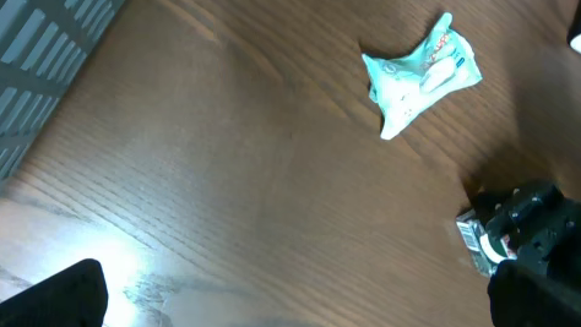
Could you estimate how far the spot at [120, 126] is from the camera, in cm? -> 33.0
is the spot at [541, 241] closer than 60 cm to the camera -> yep
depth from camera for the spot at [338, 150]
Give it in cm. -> 37.4
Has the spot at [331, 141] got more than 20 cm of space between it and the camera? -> yep
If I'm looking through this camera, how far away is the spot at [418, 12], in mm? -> 386
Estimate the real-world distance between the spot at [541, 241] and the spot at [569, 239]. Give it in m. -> 0.024
